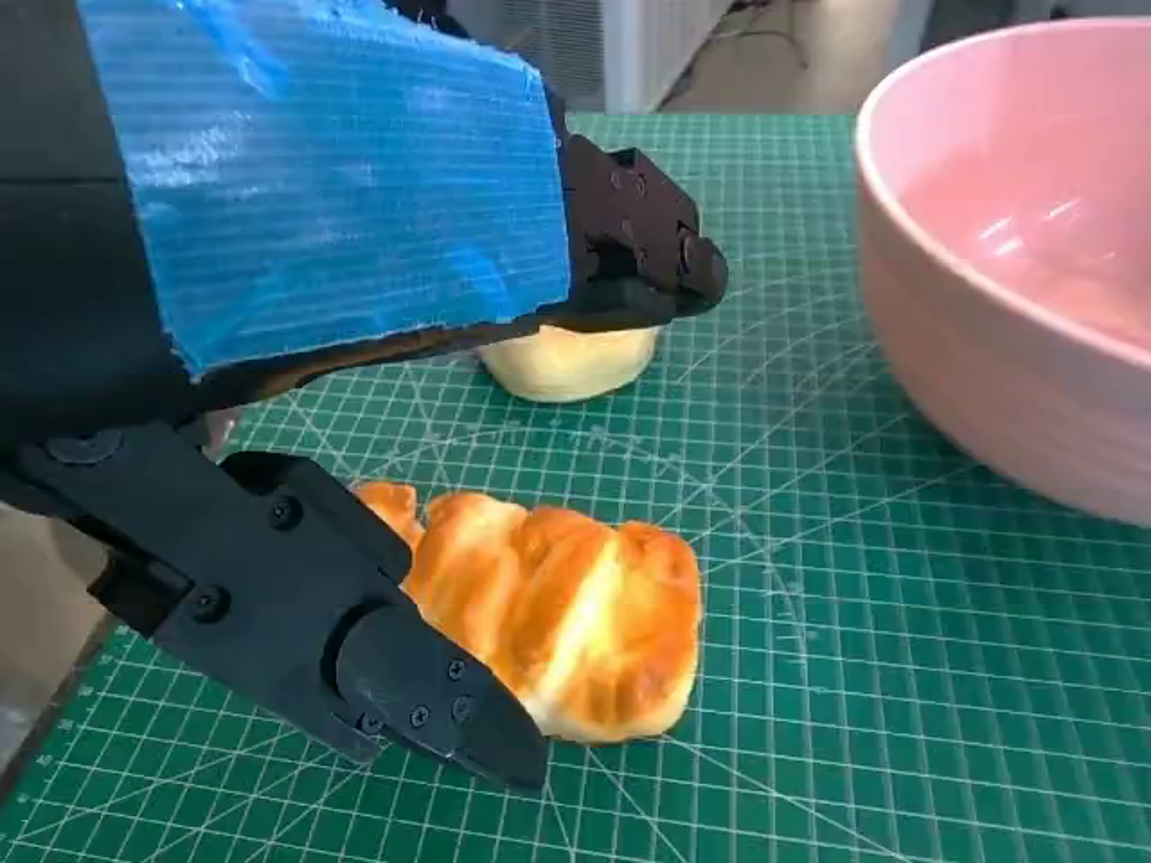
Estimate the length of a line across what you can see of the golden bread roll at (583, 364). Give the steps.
True span ≈ 6.1 cm
Edges: (484, 364), (648, 364)
Span in the image = 648 − 484 = 164 px
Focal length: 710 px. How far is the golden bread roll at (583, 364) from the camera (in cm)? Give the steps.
Depth = focal length × true span / span in the image = 710 × 6.1 / 164 = 26.4 cm
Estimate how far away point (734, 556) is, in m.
0.224
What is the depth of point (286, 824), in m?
0.180
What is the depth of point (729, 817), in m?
0.175
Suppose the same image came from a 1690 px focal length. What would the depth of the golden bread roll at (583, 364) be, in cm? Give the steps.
Depth = focal length × true span / span in the image = 1690 × 6.1 / 164 = 62.9 cm
